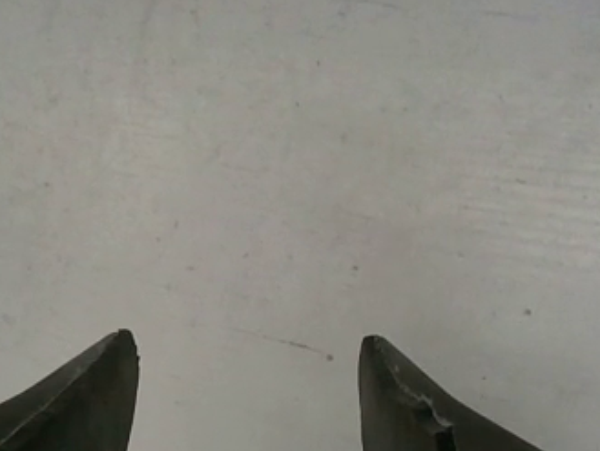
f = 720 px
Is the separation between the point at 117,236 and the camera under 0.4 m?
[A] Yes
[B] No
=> A
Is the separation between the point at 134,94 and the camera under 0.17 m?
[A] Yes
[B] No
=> B
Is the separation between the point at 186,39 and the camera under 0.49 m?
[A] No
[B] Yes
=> B
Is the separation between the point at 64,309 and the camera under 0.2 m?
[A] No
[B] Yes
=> A
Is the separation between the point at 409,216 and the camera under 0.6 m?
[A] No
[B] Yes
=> B
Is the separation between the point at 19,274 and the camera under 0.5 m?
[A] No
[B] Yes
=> B
